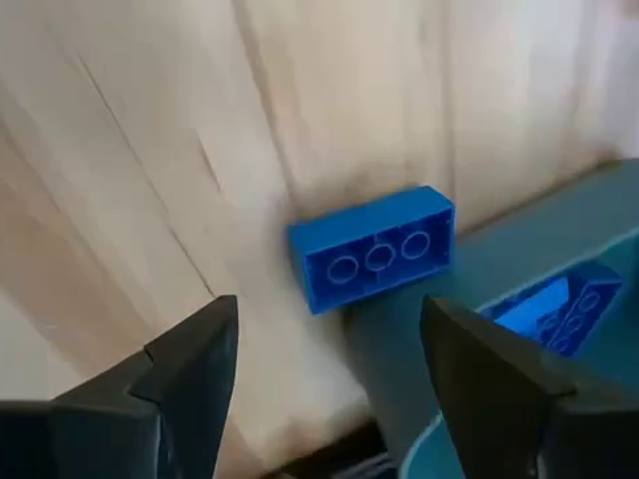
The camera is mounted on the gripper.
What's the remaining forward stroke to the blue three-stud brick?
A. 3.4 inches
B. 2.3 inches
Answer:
B
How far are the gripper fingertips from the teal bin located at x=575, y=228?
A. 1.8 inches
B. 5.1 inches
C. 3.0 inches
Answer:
B
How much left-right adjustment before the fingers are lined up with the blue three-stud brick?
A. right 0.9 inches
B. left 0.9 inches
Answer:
A
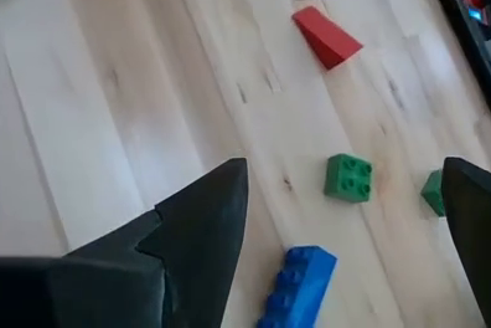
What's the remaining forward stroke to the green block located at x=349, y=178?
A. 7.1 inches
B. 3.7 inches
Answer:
A
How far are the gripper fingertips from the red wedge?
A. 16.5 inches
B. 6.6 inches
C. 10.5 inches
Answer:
C
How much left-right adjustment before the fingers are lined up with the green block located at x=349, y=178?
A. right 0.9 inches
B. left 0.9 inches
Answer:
A
